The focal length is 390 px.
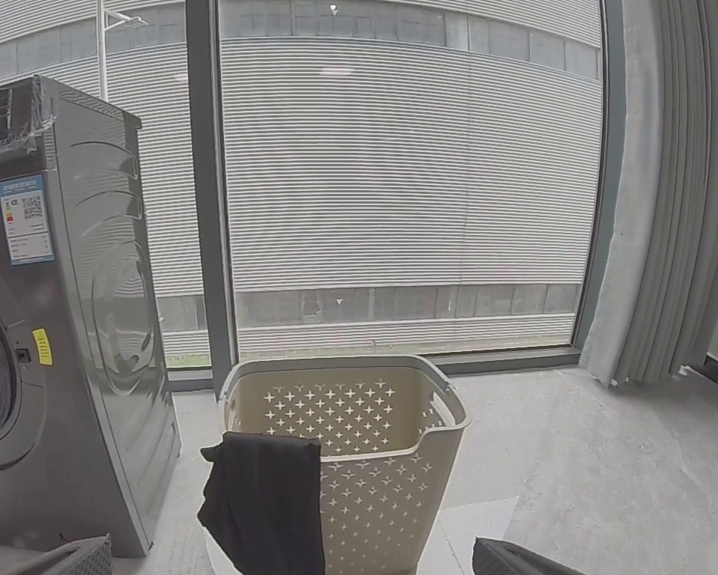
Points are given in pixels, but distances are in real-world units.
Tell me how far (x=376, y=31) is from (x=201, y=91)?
1.889 feet

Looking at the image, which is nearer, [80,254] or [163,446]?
[80,254]

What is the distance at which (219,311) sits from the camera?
1100 mm

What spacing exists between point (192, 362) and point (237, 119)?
0.808 meters

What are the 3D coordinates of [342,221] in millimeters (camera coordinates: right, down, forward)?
(-50, -213, 1269)

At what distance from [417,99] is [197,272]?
2.908ft

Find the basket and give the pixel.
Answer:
(350, 454)

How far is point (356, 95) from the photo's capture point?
1.170 metres

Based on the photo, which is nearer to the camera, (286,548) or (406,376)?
(286,548)

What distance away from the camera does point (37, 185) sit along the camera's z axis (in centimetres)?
37.2

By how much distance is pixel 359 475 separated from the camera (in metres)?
0.528

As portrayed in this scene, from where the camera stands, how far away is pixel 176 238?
1.104 metres

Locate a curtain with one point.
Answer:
[670,117]

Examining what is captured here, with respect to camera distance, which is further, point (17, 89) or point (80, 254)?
point (80, 254)

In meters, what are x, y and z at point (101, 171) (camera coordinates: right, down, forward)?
(-0.400, -0.200, 0.533)

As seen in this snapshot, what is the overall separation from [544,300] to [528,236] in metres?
0.288

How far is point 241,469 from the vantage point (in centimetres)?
45.0

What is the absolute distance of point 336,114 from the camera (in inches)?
46.13

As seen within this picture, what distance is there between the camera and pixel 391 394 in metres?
0.763
